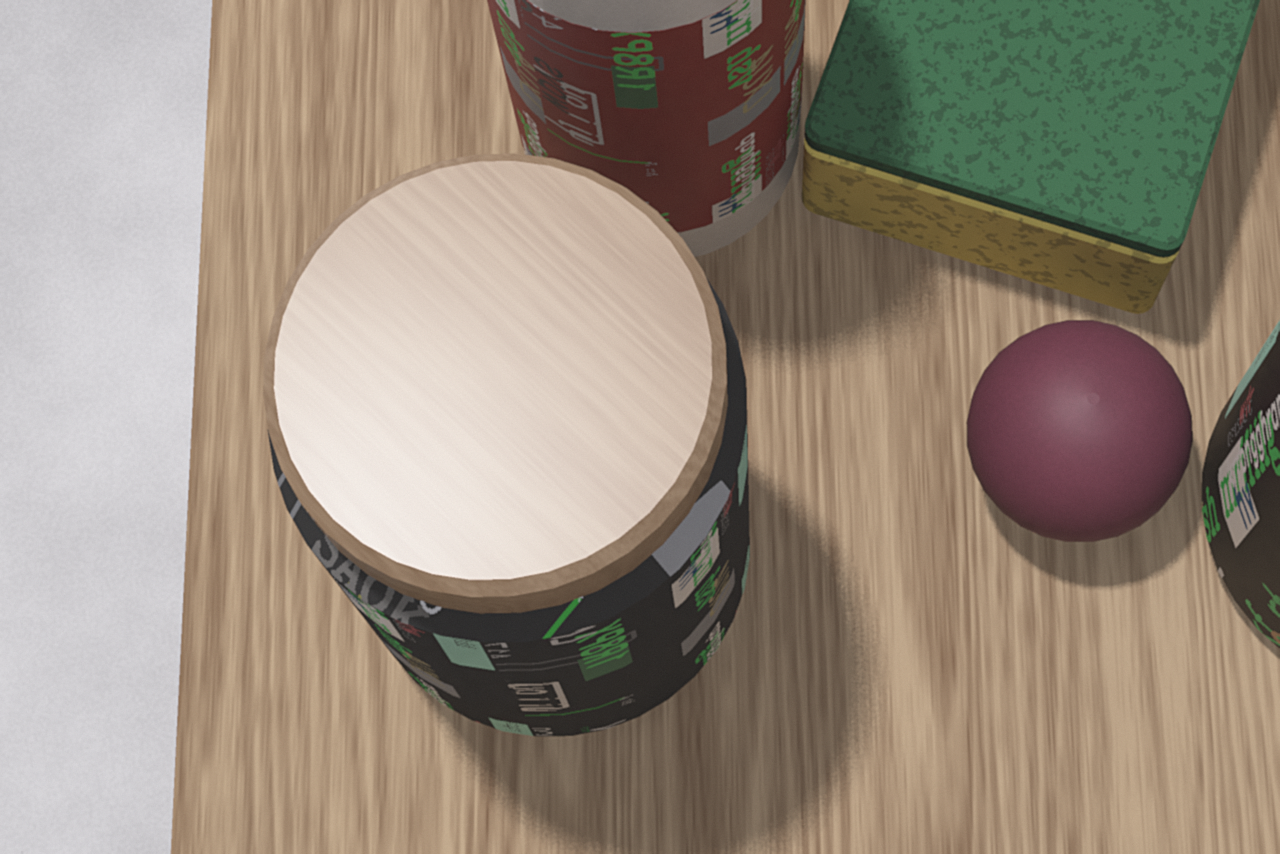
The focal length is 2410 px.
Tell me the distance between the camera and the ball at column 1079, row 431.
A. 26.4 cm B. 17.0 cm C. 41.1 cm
C. 41.1 cm
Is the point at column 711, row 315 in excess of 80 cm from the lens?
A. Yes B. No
B. No
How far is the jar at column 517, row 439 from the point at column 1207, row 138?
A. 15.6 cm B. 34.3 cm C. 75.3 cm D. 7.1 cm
A. 15.6 cm
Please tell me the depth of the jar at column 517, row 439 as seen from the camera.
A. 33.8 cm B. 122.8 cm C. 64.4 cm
A. 33.8 cm
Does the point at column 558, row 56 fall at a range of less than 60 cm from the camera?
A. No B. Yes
B. Yes
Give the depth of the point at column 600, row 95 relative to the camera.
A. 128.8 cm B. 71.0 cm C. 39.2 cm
C. 39.2 cm
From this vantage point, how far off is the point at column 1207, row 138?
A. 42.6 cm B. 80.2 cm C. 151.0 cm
A. 42.6 cm
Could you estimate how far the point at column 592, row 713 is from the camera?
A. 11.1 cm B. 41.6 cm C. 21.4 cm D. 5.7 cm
B. 41.6 cm
